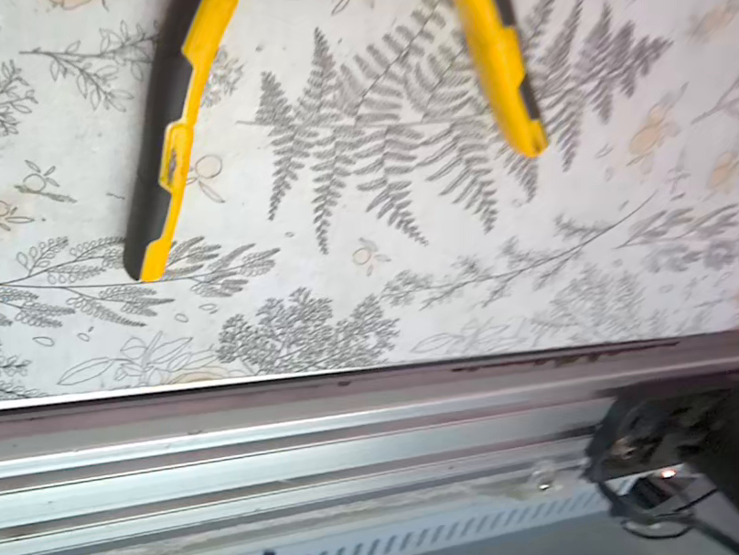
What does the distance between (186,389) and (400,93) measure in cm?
13.1

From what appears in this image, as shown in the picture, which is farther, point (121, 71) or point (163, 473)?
point (163, 473)

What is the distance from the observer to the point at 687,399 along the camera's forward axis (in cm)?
39.3

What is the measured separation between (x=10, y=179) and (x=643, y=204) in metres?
0.25

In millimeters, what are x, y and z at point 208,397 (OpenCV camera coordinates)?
(-66, 44, 241)

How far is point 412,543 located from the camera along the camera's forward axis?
0.38 metres

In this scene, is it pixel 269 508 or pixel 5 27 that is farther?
pixel 269 508

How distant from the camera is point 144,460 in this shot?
243 millimetres

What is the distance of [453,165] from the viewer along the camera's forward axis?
0.732 feet

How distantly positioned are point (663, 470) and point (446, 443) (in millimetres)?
212

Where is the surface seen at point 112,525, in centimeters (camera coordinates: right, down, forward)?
(-11.0, 9.8, 25.3)

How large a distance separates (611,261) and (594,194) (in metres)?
0.04

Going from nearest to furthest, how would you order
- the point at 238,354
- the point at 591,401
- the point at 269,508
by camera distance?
the point at 238,354
the point at 269,508
the point at 591,401

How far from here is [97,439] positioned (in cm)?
22.8

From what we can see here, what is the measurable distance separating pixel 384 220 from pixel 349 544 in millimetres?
199

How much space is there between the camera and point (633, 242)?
11.70 inches

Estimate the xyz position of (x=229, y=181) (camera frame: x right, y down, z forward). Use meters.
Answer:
(-0.045, -0.028, 0.186)

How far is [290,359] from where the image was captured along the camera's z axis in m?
0.25

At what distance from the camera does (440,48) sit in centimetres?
19.2

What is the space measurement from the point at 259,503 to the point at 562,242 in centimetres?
17.5

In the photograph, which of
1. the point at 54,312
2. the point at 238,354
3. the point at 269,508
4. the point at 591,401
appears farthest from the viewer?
the point at 591,401

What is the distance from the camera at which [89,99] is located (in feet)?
0.50

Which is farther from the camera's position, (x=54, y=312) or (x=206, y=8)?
(x=54, y=312)
